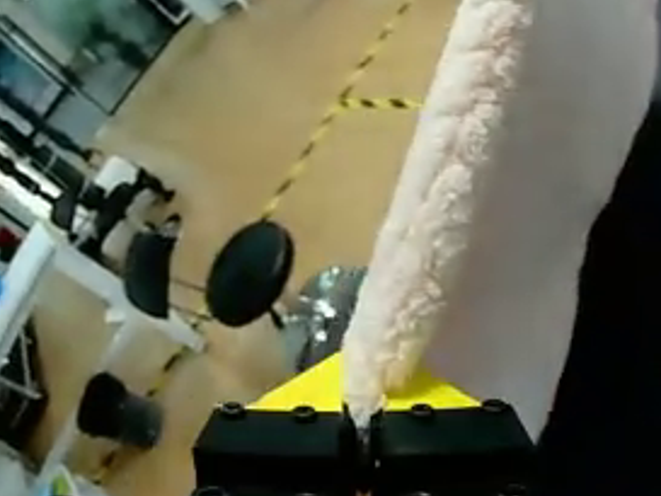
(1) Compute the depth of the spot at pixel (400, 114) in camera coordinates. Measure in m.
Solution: About 1.83 metres
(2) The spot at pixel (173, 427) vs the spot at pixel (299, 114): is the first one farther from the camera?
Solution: No
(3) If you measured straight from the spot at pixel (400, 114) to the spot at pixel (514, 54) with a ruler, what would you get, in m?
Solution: About 1.78 metres
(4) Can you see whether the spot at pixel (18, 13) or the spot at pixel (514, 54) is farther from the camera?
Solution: The spot at pixel (18, 13)
